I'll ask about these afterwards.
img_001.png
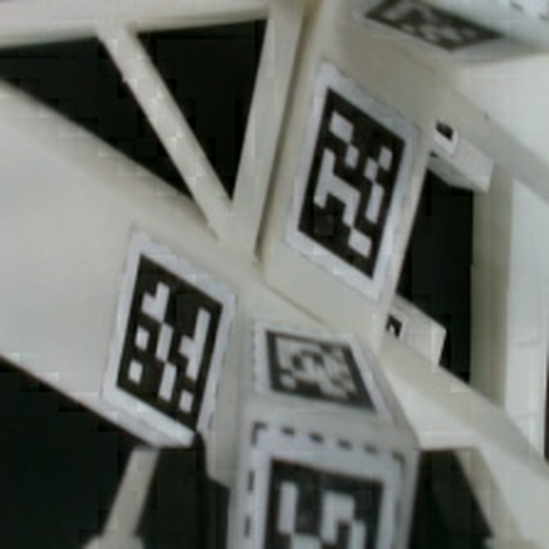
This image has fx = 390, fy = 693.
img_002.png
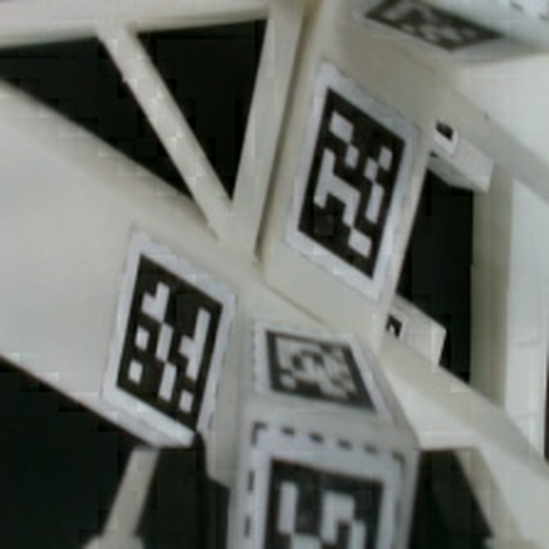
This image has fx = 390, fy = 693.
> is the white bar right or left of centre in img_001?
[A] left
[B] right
A
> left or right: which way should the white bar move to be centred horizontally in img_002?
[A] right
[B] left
A
